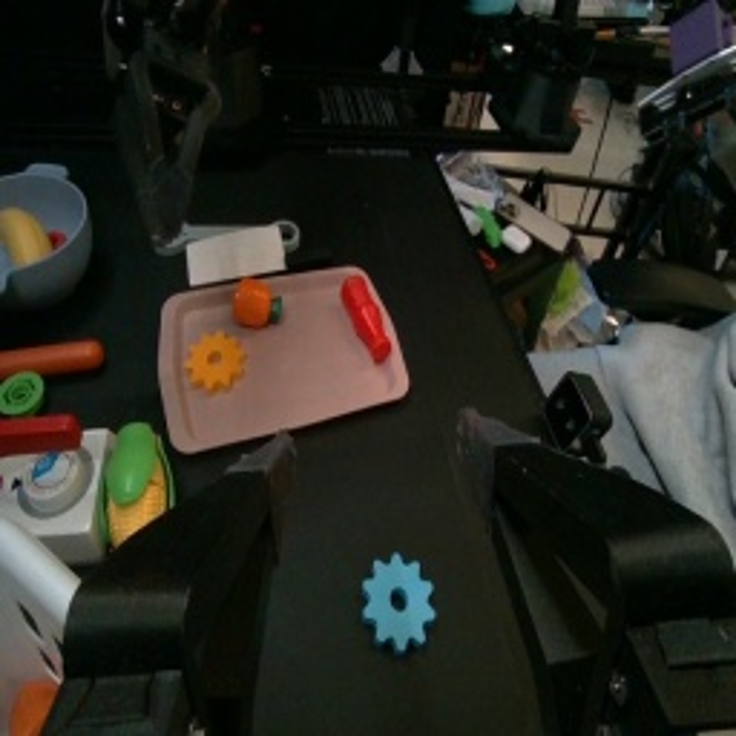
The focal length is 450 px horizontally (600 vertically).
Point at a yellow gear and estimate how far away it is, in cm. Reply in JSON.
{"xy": [214, 360], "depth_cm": 43.7}
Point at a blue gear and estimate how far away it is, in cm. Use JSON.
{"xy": [401, 599], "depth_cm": 33.4}
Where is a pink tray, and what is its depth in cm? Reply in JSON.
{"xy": [317, 389], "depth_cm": 43.4}
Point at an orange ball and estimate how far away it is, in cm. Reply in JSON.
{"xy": [257, 300], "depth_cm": 45.2}
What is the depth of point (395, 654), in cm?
31.6
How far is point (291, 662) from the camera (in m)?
0.306
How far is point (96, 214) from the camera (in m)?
0.530
